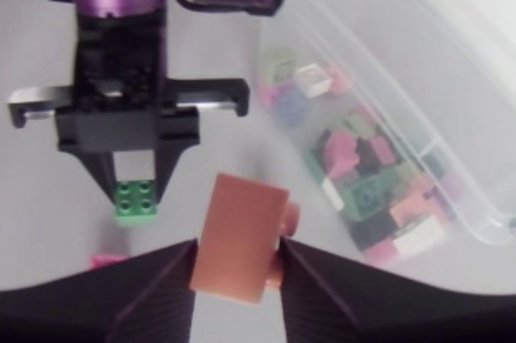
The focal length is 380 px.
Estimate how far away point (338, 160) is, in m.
0.32
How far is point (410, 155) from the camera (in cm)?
21.0
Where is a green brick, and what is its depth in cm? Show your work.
Location: (133, 192)
Edges: (134, 182), (137, 224)
Apparent size = √((137 − 134)² + (224 − 182)²) = 42 px
Actual size ≈ 3.2 cm
Distance from the camera = focal length × actual size ÷ apparent size = 380 × 3.2 ÷ 42 = 29.0 cm
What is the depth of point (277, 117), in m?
0.40
